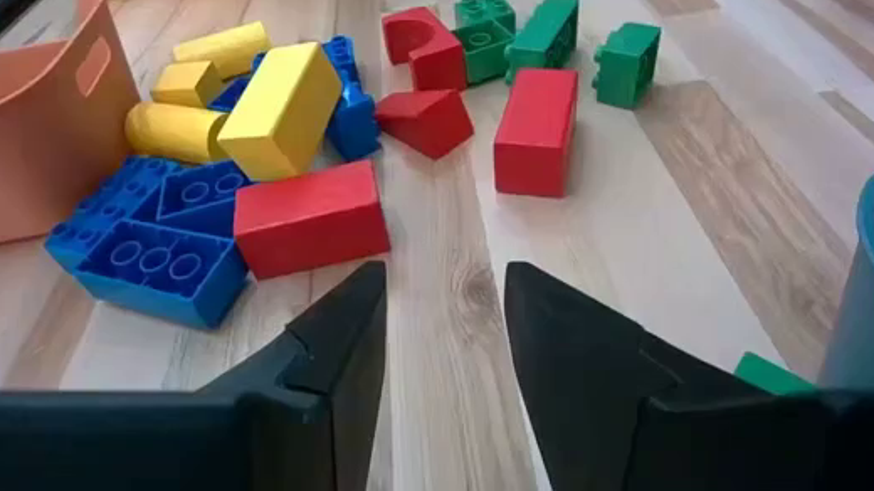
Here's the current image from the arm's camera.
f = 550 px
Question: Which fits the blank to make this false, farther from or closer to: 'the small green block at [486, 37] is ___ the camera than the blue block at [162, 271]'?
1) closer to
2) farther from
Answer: 1

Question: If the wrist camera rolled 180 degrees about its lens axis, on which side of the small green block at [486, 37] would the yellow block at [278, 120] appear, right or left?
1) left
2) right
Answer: 2

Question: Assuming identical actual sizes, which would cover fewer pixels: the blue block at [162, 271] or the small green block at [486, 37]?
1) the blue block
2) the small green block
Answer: 2

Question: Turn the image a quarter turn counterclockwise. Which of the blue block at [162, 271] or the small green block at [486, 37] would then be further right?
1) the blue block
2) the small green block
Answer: 1

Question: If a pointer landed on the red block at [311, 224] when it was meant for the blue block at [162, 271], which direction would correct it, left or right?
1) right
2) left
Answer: 2

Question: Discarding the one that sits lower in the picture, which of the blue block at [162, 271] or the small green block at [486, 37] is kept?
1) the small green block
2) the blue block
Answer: 1

